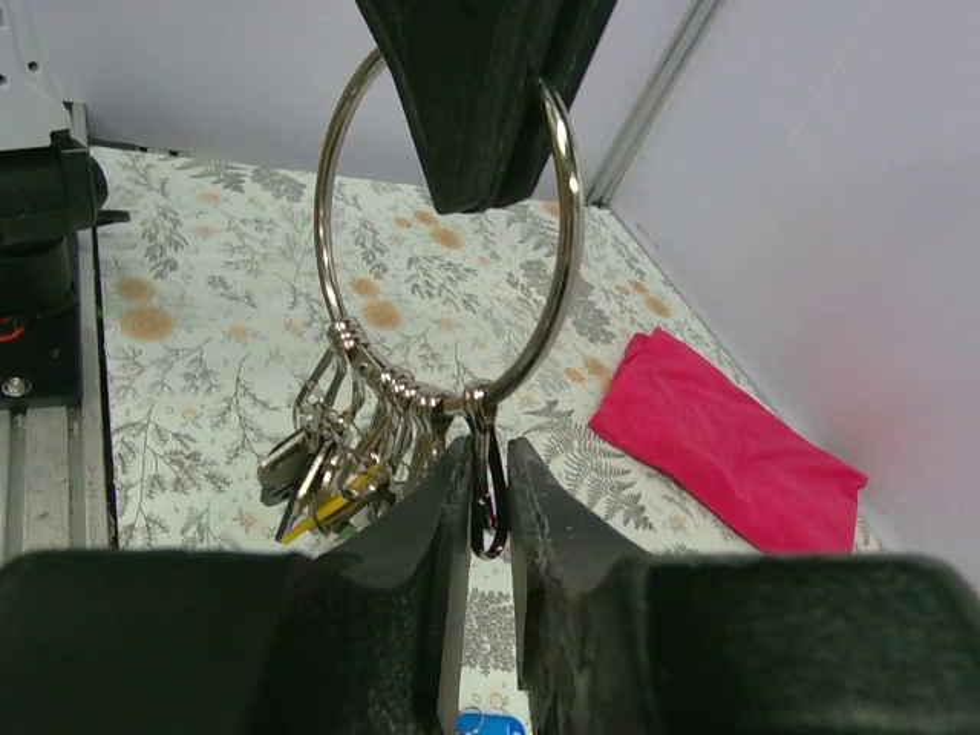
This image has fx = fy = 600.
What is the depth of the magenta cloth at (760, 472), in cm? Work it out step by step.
Actual size: about 29.4 cm
Endpoints: (618, 373), (853, 538)
Apparent size = sqrt((853 - 618)^2 + (538 - 373)^2) = 287 px
Distance from the camera = focal length * actual size / apparent size = 600 * 29.4 / 287 = 61.5 cm
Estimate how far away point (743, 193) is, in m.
0.803
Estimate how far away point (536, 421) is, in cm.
57.2
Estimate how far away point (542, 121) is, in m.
0.111
